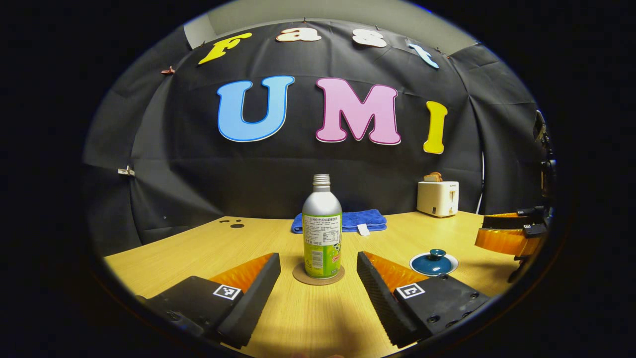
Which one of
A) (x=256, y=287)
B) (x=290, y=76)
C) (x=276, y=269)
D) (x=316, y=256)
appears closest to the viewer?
(x=256, y=287)

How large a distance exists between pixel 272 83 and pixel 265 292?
26.44 inches

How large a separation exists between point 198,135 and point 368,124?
700 millimetres

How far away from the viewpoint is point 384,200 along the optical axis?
610 mm

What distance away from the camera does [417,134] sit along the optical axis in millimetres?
550

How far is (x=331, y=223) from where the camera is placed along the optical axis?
212 mm

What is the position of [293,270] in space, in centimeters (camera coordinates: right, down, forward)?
(-4.5, 17.8, 24.0)

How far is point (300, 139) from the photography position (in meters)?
0.541

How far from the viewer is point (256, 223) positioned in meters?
0.538

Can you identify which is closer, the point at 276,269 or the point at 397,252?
the point at 276,269

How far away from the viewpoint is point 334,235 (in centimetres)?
21.4

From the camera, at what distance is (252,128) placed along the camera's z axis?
0.520m

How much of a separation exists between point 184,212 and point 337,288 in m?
0.834

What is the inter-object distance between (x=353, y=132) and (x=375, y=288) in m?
0.549

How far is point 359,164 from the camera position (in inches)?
22.40

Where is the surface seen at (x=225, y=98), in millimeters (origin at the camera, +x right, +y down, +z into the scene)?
(-383, -388, 484)

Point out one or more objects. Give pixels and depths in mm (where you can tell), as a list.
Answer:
- teacup (434,262)
- silver water bottle (322,233)
- white toaster (437,198): 498 mm
- wooden table (198,253): 251 mm
- round brown coaster (301,277): 219 mm
- folded blue towel (347,220)
